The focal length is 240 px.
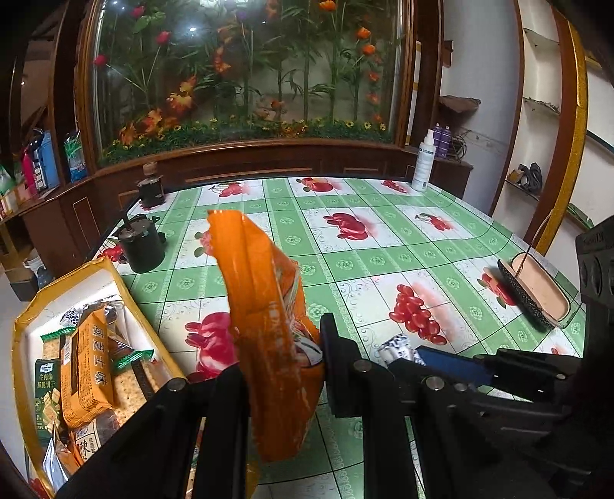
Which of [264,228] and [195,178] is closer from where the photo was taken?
[264,228]

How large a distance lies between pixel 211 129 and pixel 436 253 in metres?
1.165

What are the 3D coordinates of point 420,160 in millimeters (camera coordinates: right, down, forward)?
(305, -258, 534)

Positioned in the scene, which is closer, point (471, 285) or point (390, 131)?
point (471, 285)

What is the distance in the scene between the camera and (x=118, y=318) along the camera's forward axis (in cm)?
18.2

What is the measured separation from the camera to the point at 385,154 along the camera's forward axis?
1.272 meters

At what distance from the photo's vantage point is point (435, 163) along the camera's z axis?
1208 millimetres

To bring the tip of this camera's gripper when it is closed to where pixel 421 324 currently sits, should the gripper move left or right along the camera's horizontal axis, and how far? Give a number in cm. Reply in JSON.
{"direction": "right", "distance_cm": 12.8}

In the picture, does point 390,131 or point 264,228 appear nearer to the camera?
point 264,228

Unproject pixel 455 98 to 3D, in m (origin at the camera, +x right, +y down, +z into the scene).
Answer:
(1.042, -1.104, 1.103)

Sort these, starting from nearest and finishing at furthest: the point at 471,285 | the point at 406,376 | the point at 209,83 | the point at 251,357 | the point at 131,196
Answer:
the point at 251,357
the point at 406,376
the point at 471,285
the point at 209,83
the point at 131,196

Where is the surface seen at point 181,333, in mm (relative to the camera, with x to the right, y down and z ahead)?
(-125, 76, 207)

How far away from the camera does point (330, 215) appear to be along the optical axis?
1.363ft

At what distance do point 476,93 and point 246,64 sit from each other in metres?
1.535

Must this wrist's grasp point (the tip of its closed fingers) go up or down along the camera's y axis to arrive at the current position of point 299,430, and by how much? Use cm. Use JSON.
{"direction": "down", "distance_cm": 2.7}

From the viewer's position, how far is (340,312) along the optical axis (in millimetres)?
244

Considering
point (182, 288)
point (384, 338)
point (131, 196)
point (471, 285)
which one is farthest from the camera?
point (131, 196)

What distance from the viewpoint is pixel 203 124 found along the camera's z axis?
98.5 cm

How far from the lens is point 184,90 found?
2.657 feet

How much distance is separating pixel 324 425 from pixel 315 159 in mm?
1247

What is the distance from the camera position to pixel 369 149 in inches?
48.53

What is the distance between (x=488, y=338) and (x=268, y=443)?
278 mm

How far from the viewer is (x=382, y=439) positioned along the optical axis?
0.046 m

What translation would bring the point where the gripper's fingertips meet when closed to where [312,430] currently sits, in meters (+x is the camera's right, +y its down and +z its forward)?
(0.006, 0.098, 0.015)

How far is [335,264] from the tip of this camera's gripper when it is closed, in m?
0.183

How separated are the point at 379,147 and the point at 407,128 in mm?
269

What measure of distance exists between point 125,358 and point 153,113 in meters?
1.212
